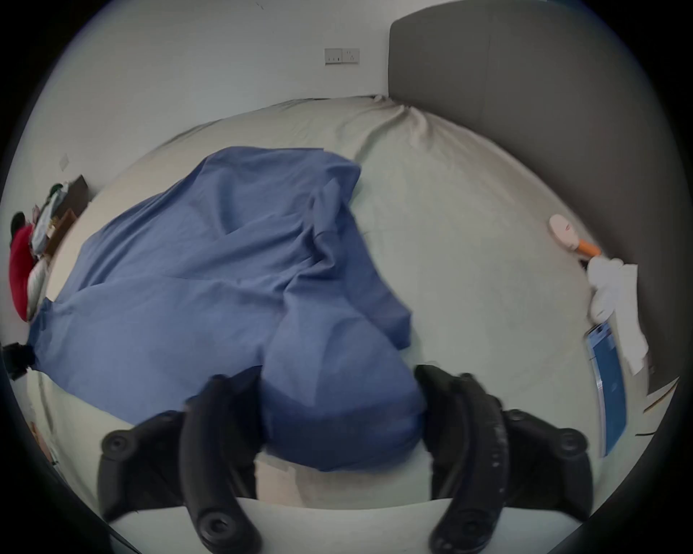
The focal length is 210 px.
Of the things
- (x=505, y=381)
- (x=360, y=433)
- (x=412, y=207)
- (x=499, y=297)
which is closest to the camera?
(x=360, y=433)

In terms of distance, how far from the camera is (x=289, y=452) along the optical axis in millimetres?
68

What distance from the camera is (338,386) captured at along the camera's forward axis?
0.079 meters

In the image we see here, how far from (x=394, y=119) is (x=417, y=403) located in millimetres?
592

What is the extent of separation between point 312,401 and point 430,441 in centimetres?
5.8

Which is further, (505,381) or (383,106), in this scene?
(383,106)

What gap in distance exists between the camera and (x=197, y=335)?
0.118 meters

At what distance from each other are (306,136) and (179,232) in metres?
0.305

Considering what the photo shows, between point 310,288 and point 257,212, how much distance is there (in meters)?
0.113

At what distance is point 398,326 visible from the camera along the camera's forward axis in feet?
0.376

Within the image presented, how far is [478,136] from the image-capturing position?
0.391 m

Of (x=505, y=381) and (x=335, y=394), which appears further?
(x=505, y=381)

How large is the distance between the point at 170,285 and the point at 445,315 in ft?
0.768

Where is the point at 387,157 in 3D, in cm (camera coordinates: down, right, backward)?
(-18.1, 6.1, -27.0)

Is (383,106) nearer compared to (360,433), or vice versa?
(360,433)

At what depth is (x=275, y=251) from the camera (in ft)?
0.473

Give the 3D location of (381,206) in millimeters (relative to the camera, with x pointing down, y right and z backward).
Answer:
(-72, 35, -196)

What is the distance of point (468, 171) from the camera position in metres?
0.254

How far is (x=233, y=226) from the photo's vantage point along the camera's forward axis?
17.1 cm

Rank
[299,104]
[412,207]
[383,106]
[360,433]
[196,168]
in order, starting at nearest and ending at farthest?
[360,433] < [412,207] < [196,168] < [383,106] < [299,104]

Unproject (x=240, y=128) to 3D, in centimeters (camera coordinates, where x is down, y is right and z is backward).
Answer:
(-48.4, -34.5, -48.7)

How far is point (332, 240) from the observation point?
4.95 inches

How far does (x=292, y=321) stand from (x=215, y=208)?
0.569ft
